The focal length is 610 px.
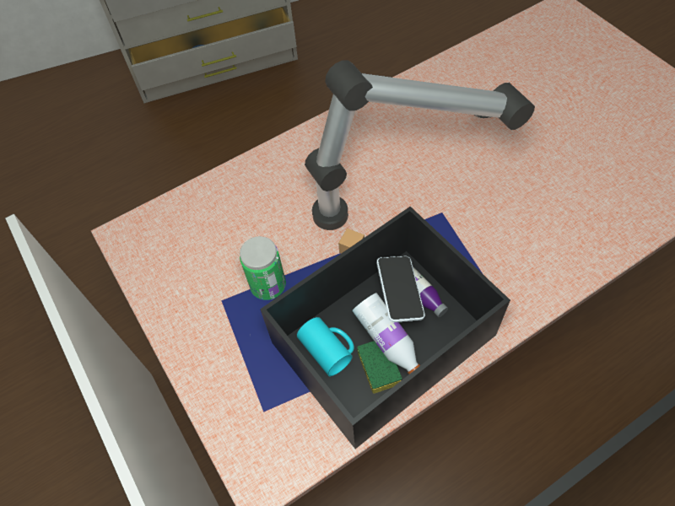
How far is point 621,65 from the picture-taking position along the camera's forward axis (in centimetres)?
178.5

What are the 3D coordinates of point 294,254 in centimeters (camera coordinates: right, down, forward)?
(-10.4, 0.3, 149.9)

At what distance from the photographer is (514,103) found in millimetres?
1264

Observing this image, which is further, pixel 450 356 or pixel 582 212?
pixel 582 212

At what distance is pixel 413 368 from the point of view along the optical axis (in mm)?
1259

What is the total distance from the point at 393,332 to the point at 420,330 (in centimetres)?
13.3

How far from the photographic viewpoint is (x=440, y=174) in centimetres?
160.7

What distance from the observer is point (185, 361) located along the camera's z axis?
1.364 m

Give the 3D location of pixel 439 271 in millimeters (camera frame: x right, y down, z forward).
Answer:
(231, 41, 1393)

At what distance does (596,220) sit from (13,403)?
206.7cm

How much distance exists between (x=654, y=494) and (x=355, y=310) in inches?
53.83

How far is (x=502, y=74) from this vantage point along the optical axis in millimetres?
1790

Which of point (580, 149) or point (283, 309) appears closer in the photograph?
point (283, 309)

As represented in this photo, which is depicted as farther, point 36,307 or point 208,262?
point 36,307

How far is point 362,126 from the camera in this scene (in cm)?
171.1

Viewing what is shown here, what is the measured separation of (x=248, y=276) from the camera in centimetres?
135.2

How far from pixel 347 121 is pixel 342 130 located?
0.073 ft
